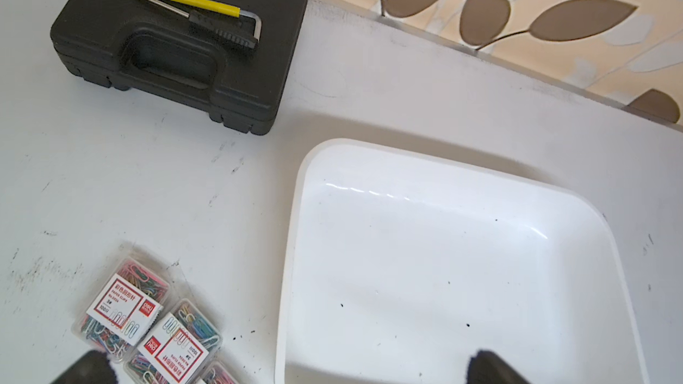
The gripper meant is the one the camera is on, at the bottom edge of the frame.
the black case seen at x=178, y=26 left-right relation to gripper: left
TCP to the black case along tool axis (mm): 334
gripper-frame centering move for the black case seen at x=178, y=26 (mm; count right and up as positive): [-117, 38]
